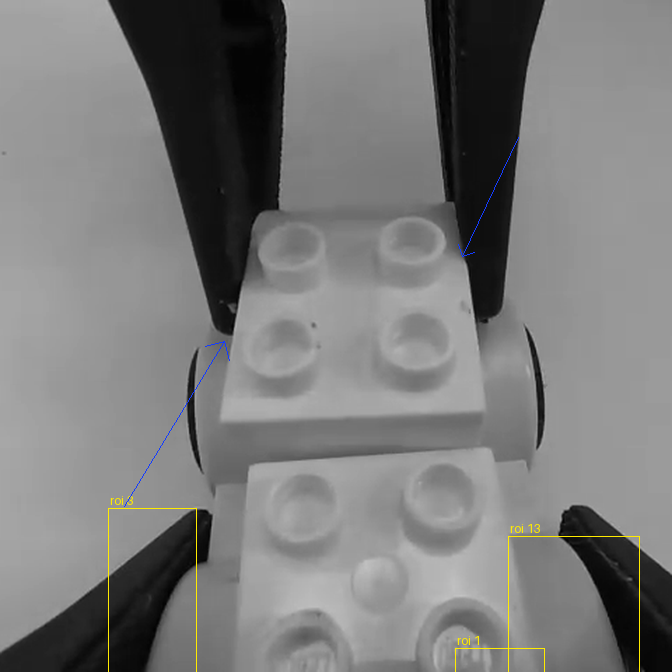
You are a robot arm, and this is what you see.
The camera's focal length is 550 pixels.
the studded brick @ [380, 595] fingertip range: 3.6 cm
